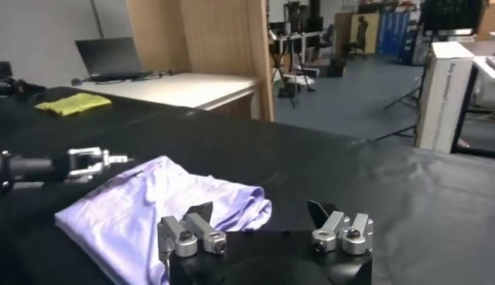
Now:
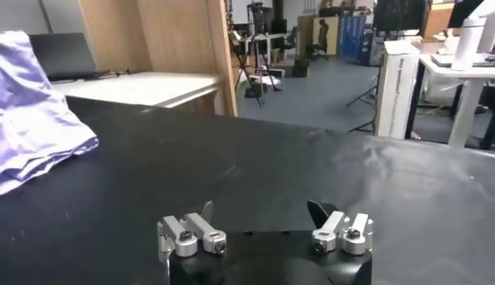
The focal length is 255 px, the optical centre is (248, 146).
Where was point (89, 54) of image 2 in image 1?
[135, 56]
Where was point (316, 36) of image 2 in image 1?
[354, 34]
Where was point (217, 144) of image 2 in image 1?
[259, 150]
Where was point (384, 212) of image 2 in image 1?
[431, 231]
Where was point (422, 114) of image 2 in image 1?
[472, 119]
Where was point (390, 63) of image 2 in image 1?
[438, 67]
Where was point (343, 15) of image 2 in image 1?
[385, 11]
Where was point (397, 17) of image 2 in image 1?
[448, 16]
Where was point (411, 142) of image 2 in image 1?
[462, 158]
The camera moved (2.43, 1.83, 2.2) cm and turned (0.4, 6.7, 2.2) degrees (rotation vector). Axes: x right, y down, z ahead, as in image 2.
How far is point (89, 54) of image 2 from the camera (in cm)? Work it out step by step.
In image 1: (135, 56)
Lens distortion: small
With the camera's turn undone = (135, 56) rotated by (-0.4, -6.7, -2.2) degrees = (94, 58)
Parallax in x = 94 - 89 = 5 px, too small to triangulate
Depth ~ 153.6 cm
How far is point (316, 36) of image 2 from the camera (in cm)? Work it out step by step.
In image 1: (354, 34)
Lens distortion: small
With the camera's turn undone = (354, 34) rotated by (-0.4, -6.7, -2.2) degrees = (316, 37)
Parallax in y = 37 - 36 = 1 px, too small to triangulate
Depth ~ 650.3 cm
